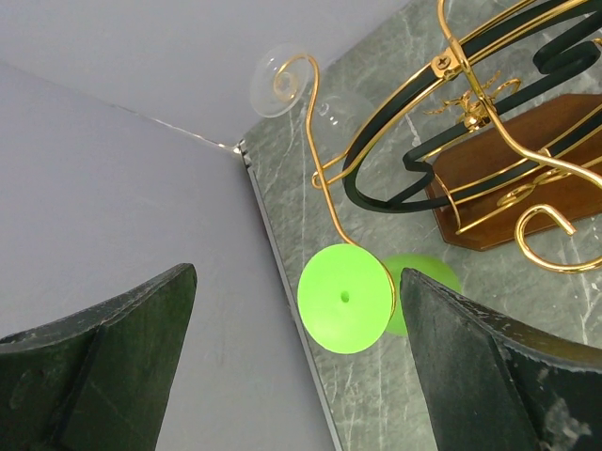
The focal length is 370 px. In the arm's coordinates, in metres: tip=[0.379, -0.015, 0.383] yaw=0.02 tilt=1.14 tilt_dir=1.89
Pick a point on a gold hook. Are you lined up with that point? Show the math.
Gold hook: at (576, 169)
Where the gripper would land if lowered straight down: (470, 287)
Gap right in the image ≈ 0.099 m
Gap up in the image ≈ 0.053 m
Image right, in the arm's axes = (cos(yaw), sin(yaw)) = (cos(0.02), sin(0.02)) = (1.000, 0.020)
Image up, in the arm's axes = (-sin(yaw), cos(yaw)) = (-0.020, 1.000)
Move = gap right × image right + gap up × image up = 0.099 × (1.000, 0.020) + 0.053 × (-0.020, 1.000) = (0.098, 0.055) m
New position = tip + move = (0.379, -0.015) + (0.098, 0.055) = (0.477, 0.040) m
Length of the move = √(0.098² + 0.055²) = 0.112 m
Lined up (within 0.02 m)? 0.112 ≥ 0.02, so no
